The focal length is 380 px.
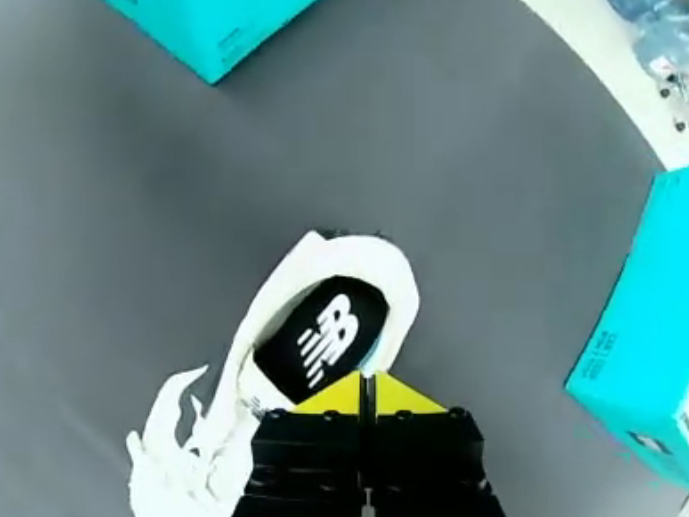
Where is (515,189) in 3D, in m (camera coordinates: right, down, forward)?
(0.153, -0.061, 0.307)

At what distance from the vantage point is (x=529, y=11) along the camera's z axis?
0.327 meters

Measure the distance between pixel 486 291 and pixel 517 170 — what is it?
115mm

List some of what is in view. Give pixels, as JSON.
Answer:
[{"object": "shoe", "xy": [223, 421]}]

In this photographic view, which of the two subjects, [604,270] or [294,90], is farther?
[604,270]

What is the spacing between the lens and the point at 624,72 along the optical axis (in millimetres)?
1332

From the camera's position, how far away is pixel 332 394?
91 millimetres

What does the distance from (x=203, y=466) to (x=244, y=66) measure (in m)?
0.294

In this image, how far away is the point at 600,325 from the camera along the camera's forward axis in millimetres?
313

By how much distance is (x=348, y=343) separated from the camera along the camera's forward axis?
0.225m

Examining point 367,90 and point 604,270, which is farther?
point 604,270

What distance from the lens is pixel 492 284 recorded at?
0.299m

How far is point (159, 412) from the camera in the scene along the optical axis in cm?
23.8

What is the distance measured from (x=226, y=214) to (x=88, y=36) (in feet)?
0.782

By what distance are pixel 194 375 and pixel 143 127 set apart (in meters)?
0.196

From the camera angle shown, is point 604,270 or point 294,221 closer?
point 294,221

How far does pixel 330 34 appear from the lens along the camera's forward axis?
28.5 cm

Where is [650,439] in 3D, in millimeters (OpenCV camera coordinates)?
(296, 187, 244)
